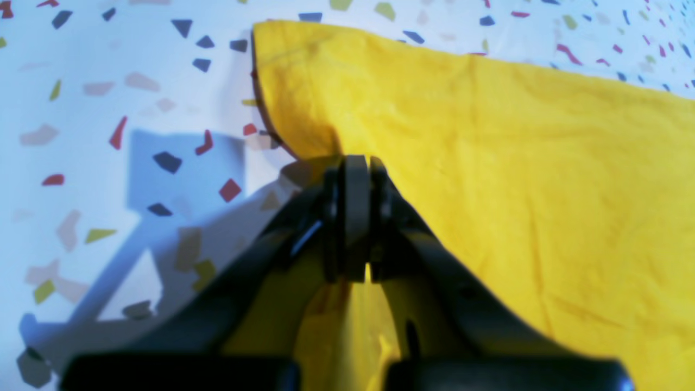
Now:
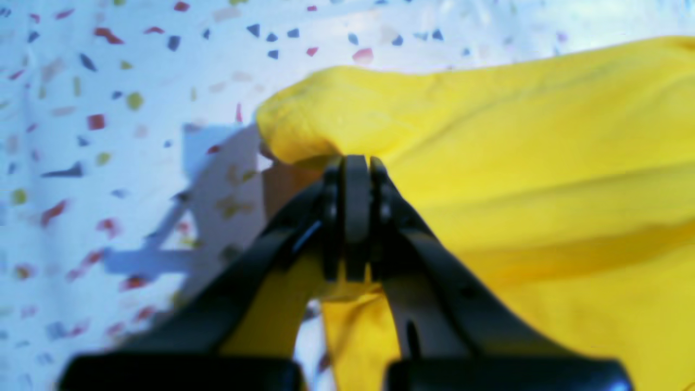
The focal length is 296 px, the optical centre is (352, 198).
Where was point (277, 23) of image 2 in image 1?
[211, 25]
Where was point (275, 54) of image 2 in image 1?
[197, 63]
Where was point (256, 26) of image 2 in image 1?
[187, 22]
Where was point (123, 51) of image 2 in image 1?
out of view
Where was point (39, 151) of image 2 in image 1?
out of view
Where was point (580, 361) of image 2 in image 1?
on the gripper
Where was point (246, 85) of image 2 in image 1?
[137, 94]
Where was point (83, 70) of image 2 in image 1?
out of view
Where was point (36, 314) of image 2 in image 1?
out of view
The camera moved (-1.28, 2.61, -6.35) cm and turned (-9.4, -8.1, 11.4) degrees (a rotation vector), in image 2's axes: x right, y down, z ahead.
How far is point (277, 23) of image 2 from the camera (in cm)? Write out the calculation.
In image 1: (211, 25)
Lens distortion: small
Corrected for the turn = (211, 25) rotated by (9.4, 8.1, -11.4) degrees = (211, -2)
Shift in x = 211 - 277 = -66 px
Pixels from centre = 211 - 352 = -141 px
Depth = (focal length · move right - pixels from centre · move ahead) / shift = (296 · (-1.28) - (-141) · (-6.35)) / (-66) = (-378.88 - 895.35) / (-66) = -1274.23 / (-66) = 19.3 cm
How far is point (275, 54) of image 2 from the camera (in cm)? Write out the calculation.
In image 1: (197, 63)
Lens distortion: small
Corrected for the turn = (197, 63) rotated by (9.4, 8.1, -11.4) degrees = (209, 43)
Shift in x = 209 - 275 = -66 px
Pixels from centre = 209 - 352 = -143 px
Depth = (focal length · move right - pixels from centre · move ahead) / shift = (296 · (-1.28) - (-143) · (-6.35)) / (-66) = (-378.88 - 908.05) / (-66) = -1286.93 / (-66) = 19.5 cm
